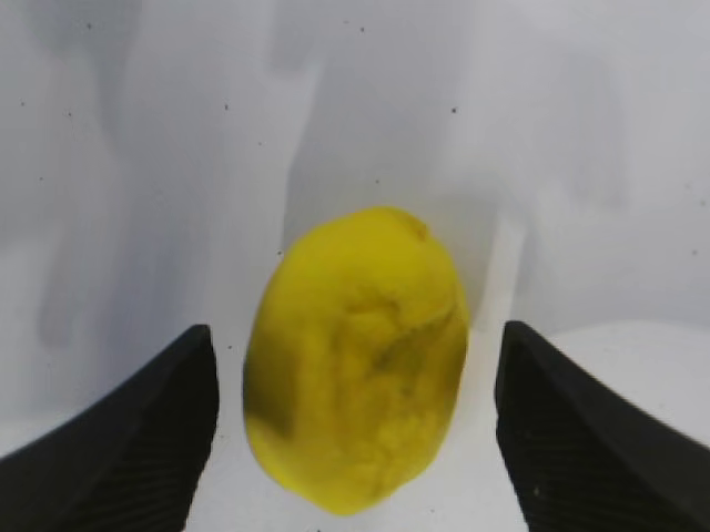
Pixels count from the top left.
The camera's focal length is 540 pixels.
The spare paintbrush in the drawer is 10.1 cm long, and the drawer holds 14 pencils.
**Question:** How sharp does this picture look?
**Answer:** Rather soft and slightly blurry.

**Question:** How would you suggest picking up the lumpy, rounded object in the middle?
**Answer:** Close the fingers gently around its sides and squeeze only as much as needed to lift it.

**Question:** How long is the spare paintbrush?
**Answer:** The spare paintbrush is 10.1 cm long.

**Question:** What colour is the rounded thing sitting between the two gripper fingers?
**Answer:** It is yellow.

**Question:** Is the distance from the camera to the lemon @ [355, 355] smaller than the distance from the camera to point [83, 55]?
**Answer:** Yes.

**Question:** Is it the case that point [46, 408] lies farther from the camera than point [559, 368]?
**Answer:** Yes.

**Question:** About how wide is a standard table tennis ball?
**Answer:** A standard table tennis ball is 40 mm in diameter.

